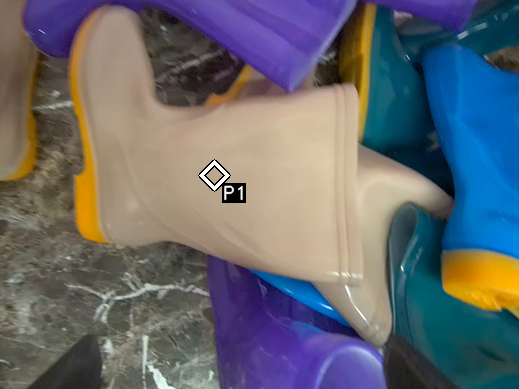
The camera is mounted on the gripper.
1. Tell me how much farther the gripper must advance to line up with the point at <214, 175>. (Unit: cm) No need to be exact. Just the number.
19
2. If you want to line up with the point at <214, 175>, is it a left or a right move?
left
